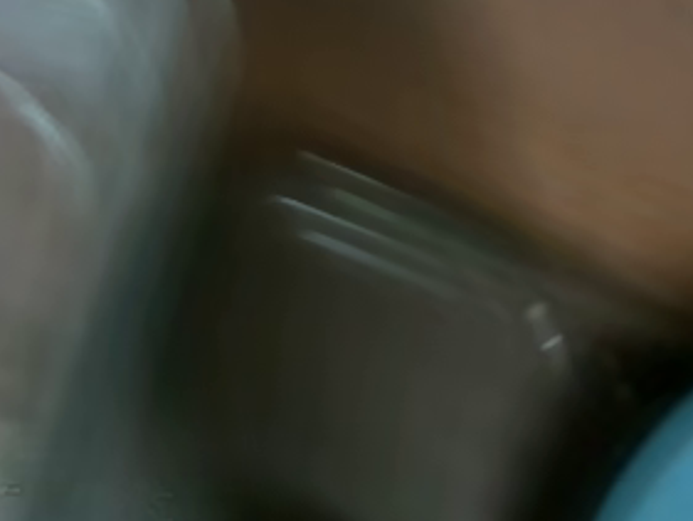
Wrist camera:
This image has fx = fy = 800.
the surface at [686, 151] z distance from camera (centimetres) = 27.4
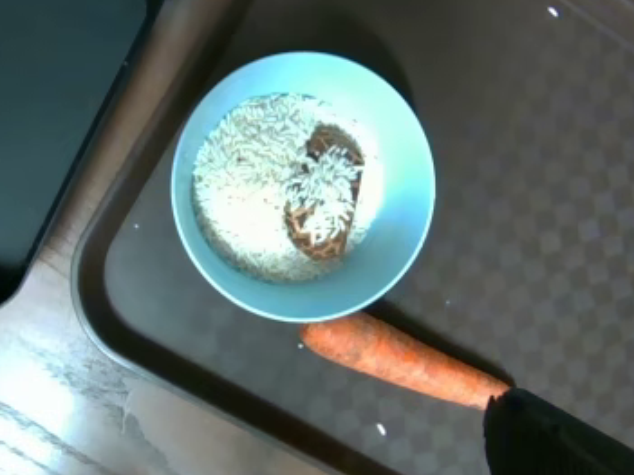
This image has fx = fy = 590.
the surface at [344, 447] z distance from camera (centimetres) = 32.8
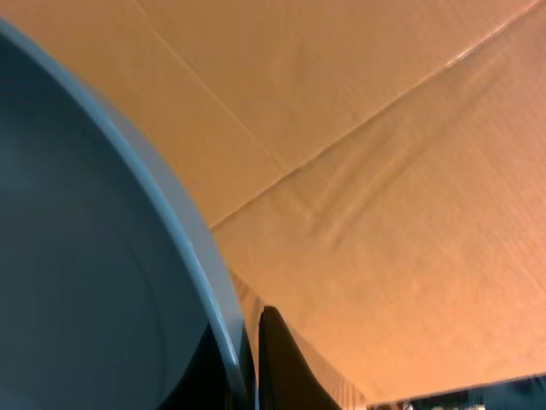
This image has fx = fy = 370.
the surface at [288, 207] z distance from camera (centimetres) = 43.3
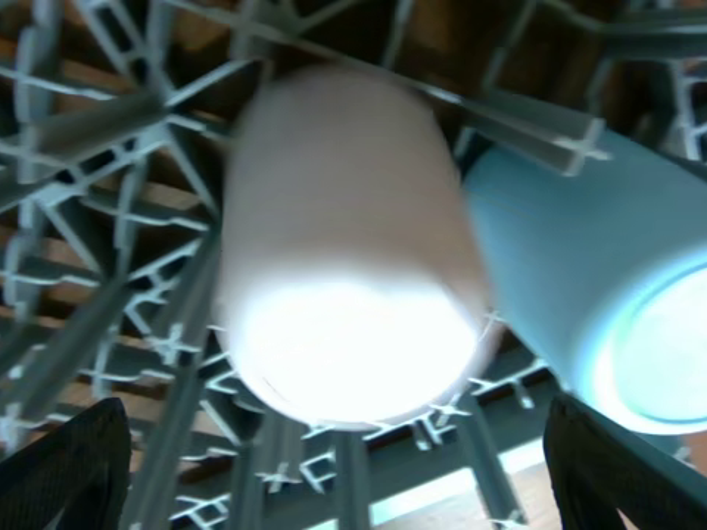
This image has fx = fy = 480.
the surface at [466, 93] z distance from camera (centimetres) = 18.1
